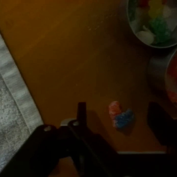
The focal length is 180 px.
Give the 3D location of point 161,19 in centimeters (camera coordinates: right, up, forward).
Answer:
(6.3, 6.0, 15.9)

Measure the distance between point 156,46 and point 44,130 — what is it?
0.12 metres

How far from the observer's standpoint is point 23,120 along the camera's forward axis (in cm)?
16.8

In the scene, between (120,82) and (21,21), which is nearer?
(21,21)

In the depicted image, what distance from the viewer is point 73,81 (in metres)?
0.17

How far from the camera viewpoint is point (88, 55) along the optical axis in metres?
0.17

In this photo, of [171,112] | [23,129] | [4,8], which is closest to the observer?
[4,8]

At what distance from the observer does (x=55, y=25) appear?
158mm

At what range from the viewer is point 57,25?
0.16m

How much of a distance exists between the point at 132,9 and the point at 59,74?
88 millimetres

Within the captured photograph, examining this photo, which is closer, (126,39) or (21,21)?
(21,21)

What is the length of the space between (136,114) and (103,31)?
9.3cm

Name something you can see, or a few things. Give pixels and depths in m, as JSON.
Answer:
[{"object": "table", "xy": [67, 56], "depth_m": 0.166}]

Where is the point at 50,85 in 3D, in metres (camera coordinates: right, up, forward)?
(-0.036, 0.003, 0.169)

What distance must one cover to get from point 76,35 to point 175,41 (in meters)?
0.09

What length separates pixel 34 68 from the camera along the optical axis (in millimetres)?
163

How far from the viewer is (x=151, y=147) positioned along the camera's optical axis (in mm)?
204

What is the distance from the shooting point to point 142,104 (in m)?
0.19
